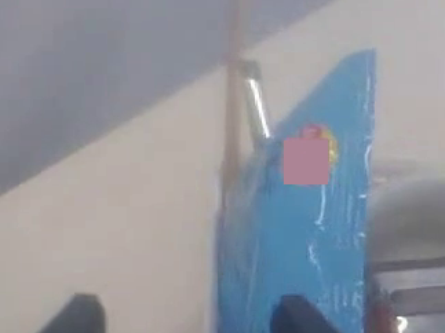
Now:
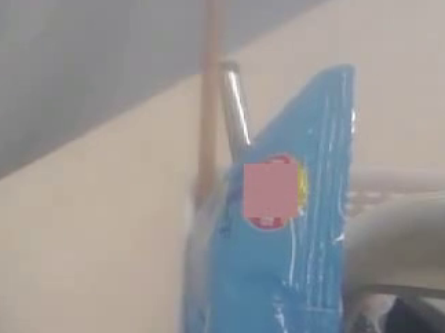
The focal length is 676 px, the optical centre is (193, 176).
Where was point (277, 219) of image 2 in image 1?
[310, 180]
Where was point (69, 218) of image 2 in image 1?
[90, 217]
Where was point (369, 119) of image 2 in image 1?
hidden
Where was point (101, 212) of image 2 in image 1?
[119, 211]
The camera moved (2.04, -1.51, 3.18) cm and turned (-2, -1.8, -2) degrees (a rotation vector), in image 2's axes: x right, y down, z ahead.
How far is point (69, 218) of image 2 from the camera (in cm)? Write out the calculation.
Match in image 1: (90, 217)
Lens distortion: small
Corrected for the turn = (90, 217) rotated by (2, 1.8, 2) degrees = (111, 190)
Disparity in x = 111 - 69 = 42 px
Pixels from centre = 111 - 193 = -82 px
Depth = (focal length * move right - pixels from centre * move ahead) / disparity = (676 * 2.04 - (-82) * 3.18) / 42 = (1379.04 - (-260.76)) / 42 = 1639.8 / 42 = 39.0 cm
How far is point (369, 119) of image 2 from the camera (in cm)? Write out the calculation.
Match in image 1: hidden, so can't triangulate
Estimated depth ≈ 45.5 cm
